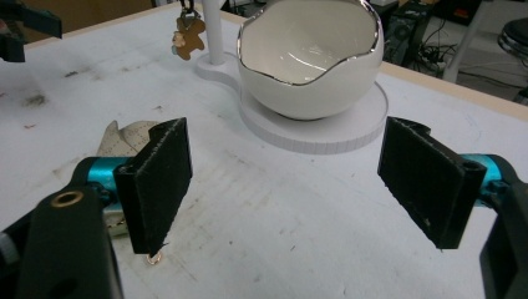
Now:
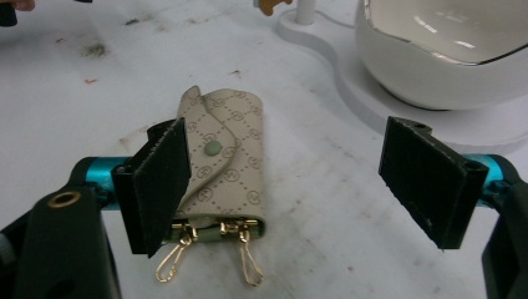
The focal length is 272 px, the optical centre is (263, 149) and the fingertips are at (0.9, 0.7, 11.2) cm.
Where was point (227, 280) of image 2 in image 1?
[134, 263]
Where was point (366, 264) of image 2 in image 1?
[243, 238]
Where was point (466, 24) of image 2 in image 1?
[323, 55]
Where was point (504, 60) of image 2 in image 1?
[326, 76]
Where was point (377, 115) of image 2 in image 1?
[264, 129]
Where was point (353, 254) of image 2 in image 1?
[234, 232]
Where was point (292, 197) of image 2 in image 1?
[192, 197]
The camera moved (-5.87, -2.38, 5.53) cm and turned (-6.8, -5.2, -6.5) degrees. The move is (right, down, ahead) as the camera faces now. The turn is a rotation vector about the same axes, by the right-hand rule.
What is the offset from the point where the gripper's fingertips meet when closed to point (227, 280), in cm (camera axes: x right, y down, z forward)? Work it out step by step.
In image 1: (134, 263)
Lens distortion: small
Without the rotation = (134, 263) rotated by (6.8, 5.2, 6.5) degrees = (158, 211)
Shift in x = 158 - 227 = -69 px
Pixels from centre = 158 - 263 = -105 px
Depth = (focal length * move right - pixels from centre * move ahead) / shift = (272 * (-5.87) - (-105) * 5.53) / (-69) = (-1596.64 - (-580.65)) / (-69) = -1015.99 / (-69) = 14.7 cm
Right of the camera = (x - centre x) * depth / focal length = (227 - 263) * 14.7 / 272 = -1.9 cm
Down from the camera = (y - centre y) * depth / focal length = (280 - 149) * 14.7 / 272 = 7.1 cm
Offset = (right, down, depth) - fingertips = (-1.9, 7.1, 14.7) - (0.9, 0.7, 11.2) = (-2.8, 6.4, 3.5) cm
Between the fingers? no
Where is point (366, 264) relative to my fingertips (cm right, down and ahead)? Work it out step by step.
In image 1: (243, 238)
Lens distortion: small
Without the rotation = (243, 238) rotated by (6.8, 5.2, 6.5) degrees = (260, 202)
Shift in x = 260 - 366 = -106 px
Pixels from centre = 260 - 263 = -3 px
Depth = (focal length * move right - pixels from centre * move ahead) / shift = (272 * (-5.87) - (-3) * 5.53) / (-106) = (-1596.64 - (-16.59)) / (-106) = -1580.05 / (-106) = 14.9 cm
Right of the camera = (x - centre x) * depth / focal length = (366 - 263) * 14.9 / 272 = 5.6 cm
Down from the camera = (y - centre y) * depth / focal length = (264 - 149) * 14.9 / 272 = 6.3 cm
Offset = (right, down, depth) - fingertips = (5.6, 6.3, 14.9) - (0.9, 0.7, 11.2) = (4.7, 5.6, 3.7) cm
Between the fingers? no
